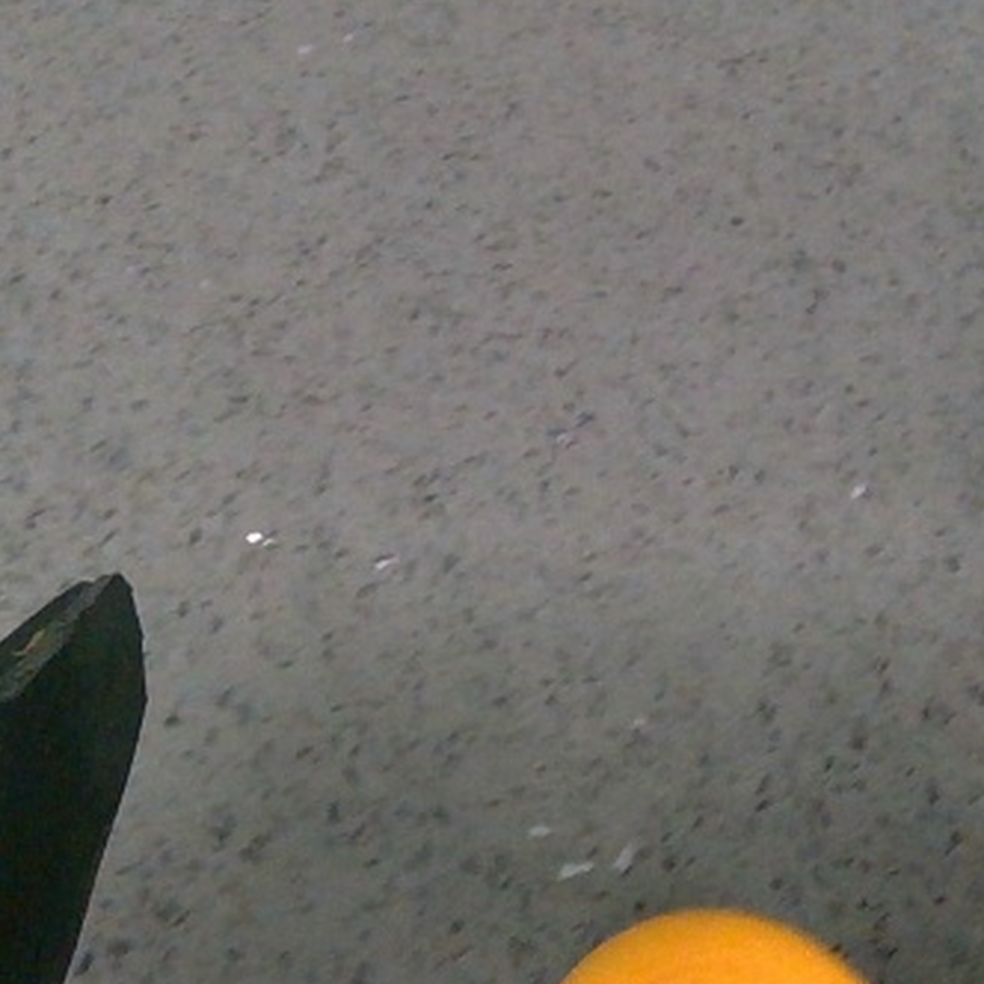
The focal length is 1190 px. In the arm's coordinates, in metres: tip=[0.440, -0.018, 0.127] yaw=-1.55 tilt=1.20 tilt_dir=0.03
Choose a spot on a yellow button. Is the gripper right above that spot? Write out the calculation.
Yellow button: pixel (692, 976)
Going straight down, the gripper lands at: (554, 906)
Gap right in the picture: about 0.008 m
Gap up in the picture: about -0.024 m
Picture right, in the arm's axes = (cos(yaw), sin(yaw)) = (cos(-1.55), sin(-1.55)) = (0.021, -1.000)
Picture up, in the arm's axes = (-sin(yaw), cos(yaw)) = (1.000, 0.021)
Move = gap right * picture right + gap up * picture up = 0.008 * (0.021, -1.000) + (-0.024) * (1.000, 0.021) = (-0.024, -0.009) m
Goal = tip + move = (0.440, -0.018) + (-0.024, -0.009) = (0.416, -0.027) m
Length of the move = sqrt((-0.024)^2 + (-0.009)^2) = 0.026 m
Lined up (within 0.02 m)? 0.026 >= 0.02, so no
